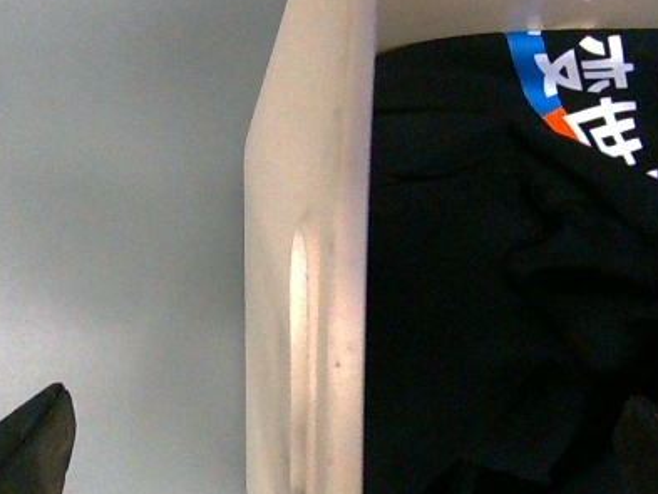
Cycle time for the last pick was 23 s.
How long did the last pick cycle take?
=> 23 s
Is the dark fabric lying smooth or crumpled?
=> Crumpled
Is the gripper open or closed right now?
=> It's open, with the fingertips wide apart at the lower left and right edges.
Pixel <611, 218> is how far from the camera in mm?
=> 298 millimeters
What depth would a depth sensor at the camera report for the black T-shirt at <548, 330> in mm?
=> 293 millimeters
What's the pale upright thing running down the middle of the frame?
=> Side of a white bin or box
